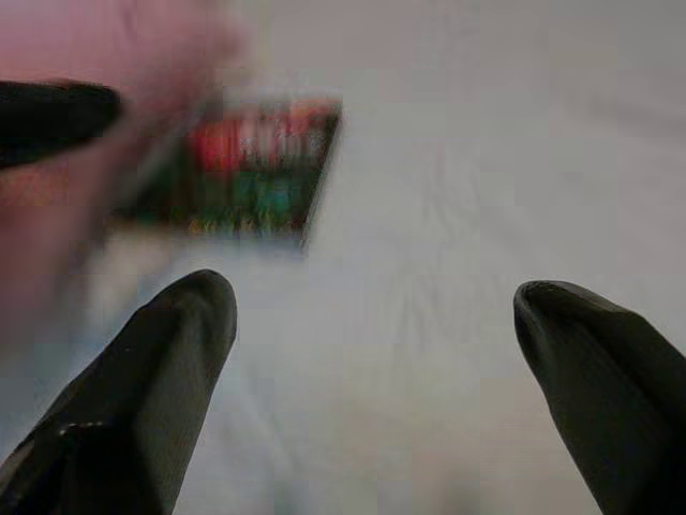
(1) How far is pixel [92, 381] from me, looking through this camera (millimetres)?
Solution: 62
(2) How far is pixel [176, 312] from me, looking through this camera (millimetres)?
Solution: 76
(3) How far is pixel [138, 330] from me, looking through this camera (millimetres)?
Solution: 72
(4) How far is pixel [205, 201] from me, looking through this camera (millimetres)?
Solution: 322
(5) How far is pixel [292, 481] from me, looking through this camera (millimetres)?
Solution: 221
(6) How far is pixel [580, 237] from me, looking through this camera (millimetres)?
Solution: 302
